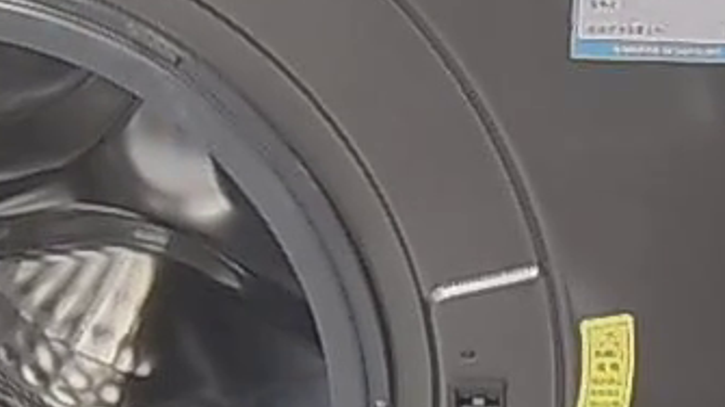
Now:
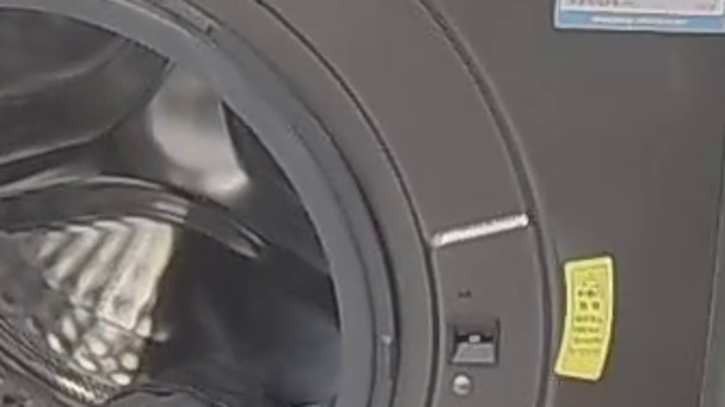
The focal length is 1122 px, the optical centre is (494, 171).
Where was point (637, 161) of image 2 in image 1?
[658, 200]
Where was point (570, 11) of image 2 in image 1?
[587, 39]
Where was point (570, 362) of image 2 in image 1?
out of view
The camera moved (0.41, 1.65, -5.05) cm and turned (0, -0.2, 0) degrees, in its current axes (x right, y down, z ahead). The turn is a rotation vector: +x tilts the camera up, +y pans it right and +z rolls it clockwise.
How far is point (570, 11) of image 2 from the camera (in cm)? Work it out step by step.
Match in image 1: (587, 39)
Lens distortion: small
Corrected for the turn = (587, 39) rotated by (0, 0.2, 0) degrees = (591, 39)
Shift in y = 39 - 11 = 28 px
Pixels from centre = 39 - 171 = -132 px
Depth = (focal length × move down - pixels from centre × move ahead) / shift = (1122 × 1.65 - (-132) × (-5.05)) / 28 = (1851.3 - 666.6) / 28 = 1184.7 / 28 = 42.3 cm
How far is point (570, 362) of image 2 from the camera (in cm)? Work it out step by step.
Match in image 1: out of view, so can't triangulate
Depth by eye ≈ 47.3 cm
